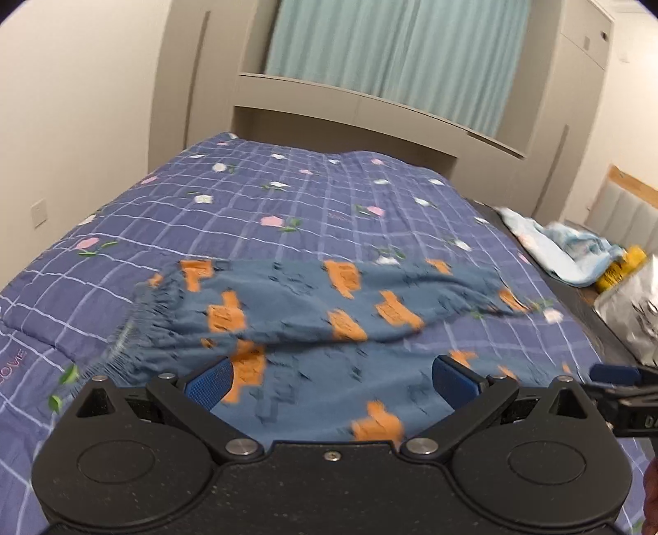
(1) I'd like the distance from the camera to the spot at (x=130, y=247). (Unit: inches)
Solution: 15.7 inches
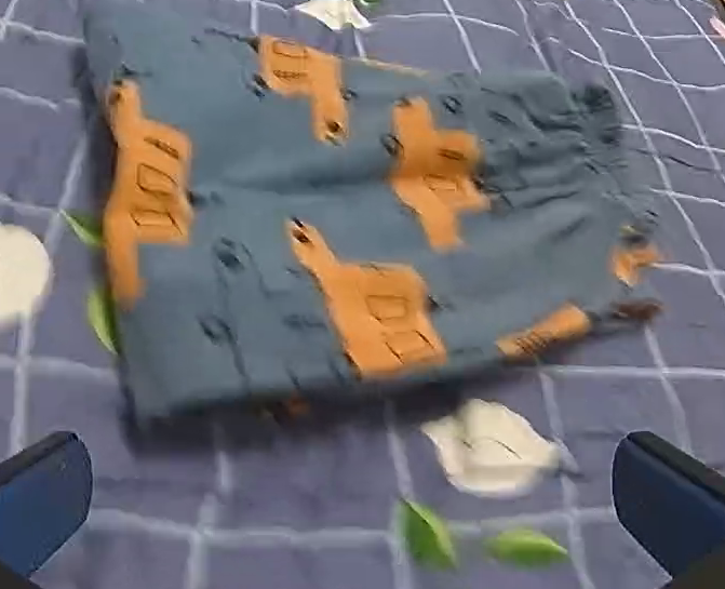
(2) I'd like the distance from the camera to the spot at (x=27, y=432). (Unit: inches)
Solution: 9.0 inches
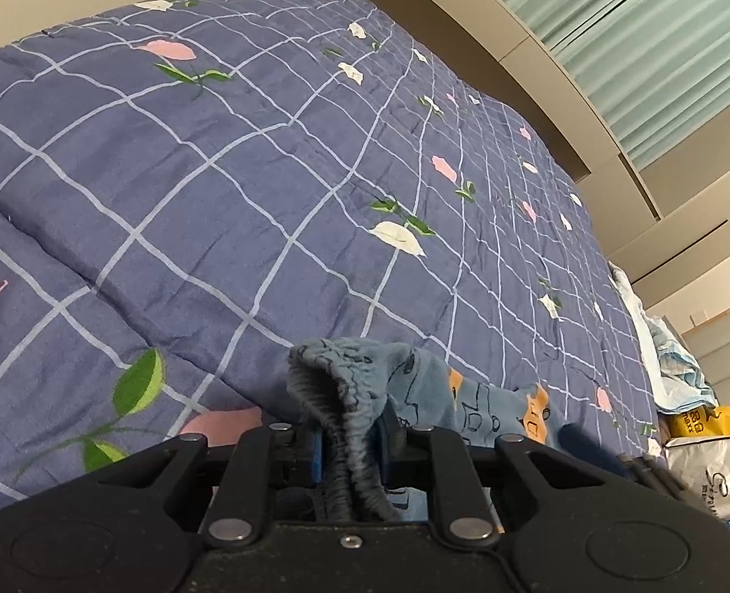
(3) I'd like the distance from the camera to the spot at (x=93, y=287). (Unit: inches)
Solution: 5.6 inches
